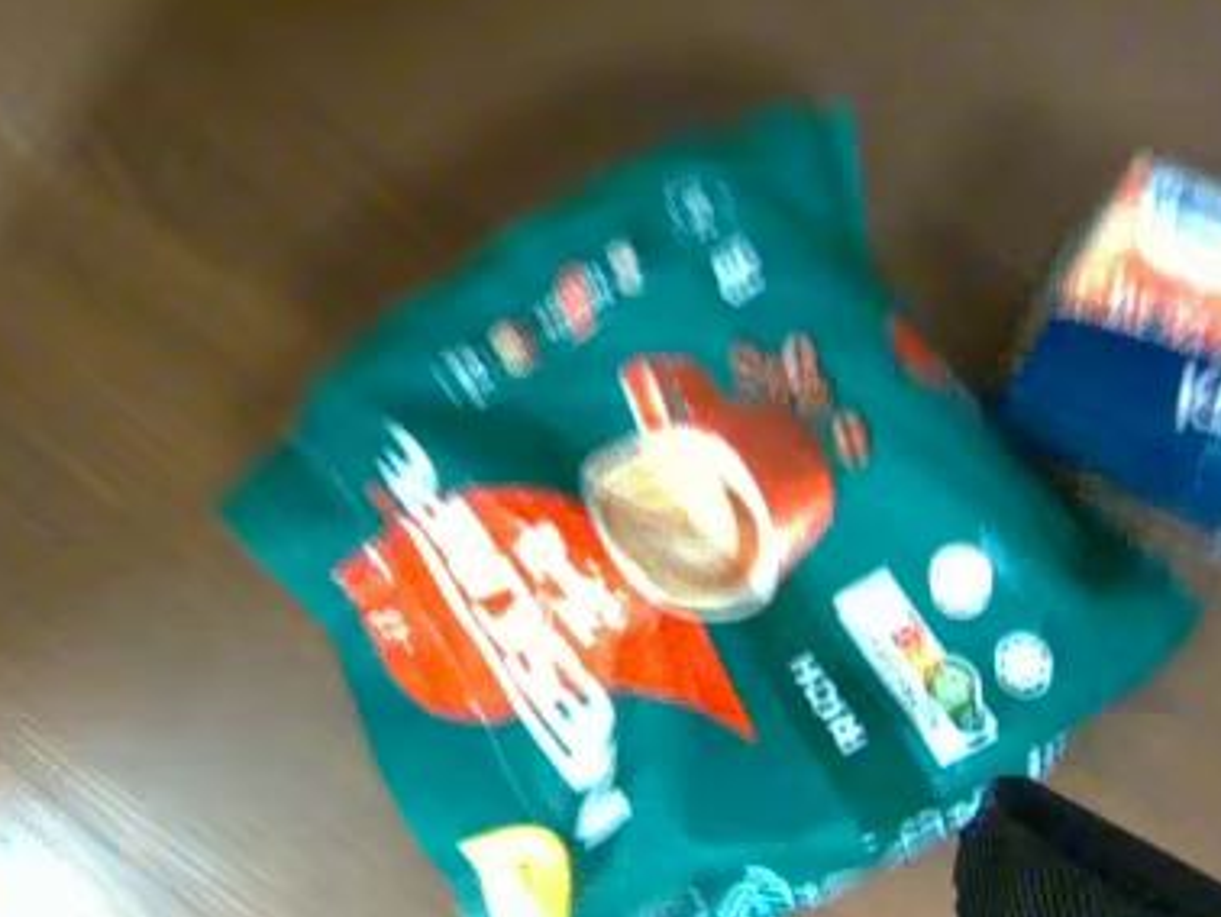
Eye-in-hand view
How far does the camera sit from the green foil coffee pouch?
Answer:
0.281 m
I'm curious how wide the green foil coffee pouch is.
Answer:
0.200 m
